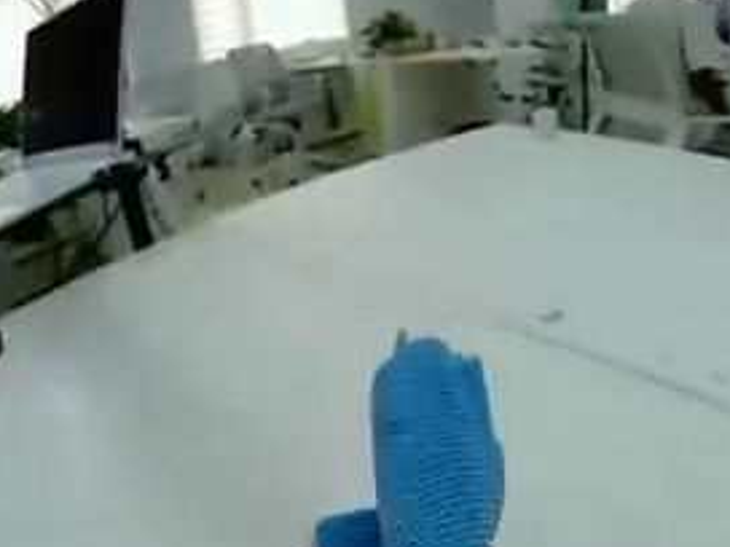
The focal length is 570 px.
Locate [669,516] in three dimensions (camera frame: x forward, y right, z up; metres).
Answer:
(0.217, 0.141, -0.110)

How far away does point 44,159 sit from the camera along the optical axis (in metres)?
0.785

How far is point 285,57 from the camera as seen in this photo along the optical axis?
496.0 cm

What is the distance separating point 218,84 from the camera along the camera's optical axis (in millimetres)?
4309

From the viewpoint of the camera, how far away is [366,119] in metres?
3.958

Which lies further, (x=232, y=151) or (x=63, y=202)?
(x=232, y=151)

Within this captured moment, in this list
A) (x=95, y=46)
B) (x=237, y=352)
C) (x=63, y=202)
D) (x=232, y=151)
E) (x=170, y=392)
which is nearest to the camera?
(x=170, y=392)

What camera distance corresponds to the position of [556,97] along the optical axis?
13.922 feet

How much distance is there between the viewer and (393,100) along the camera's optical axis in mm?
3638

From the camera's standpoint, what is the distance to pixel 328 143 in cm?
451.7

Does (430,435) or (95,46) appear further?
(95,46)

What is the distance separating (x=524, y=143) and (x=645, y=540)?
0.771 metres

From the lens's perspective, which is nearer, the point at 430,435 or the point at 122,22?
the point at 430,435

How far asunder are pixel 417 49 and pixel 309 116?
39.47 inches

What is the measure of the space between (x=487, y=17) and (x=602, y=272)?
6.721 m

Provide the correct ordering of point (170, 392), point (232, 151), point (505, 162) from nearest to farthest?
1. point (170, 392)
2. point (505, 162)
3. point (232, 151)

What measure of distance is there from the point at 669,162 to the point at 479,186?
1.016ft

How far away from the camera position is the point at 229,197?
3822 mm

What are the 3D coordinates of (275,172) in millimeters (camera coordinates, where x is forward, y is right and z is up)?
(4133, -667, 752)

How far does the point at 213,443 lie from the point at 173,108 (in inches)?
188.46

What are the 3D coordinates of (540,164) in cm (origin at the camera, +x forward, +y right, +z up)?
(77.0, 24.6, 15.9)

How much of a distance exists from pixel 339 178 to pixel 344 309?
1.320 ft

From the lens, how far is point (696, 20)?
136.8 centimetres
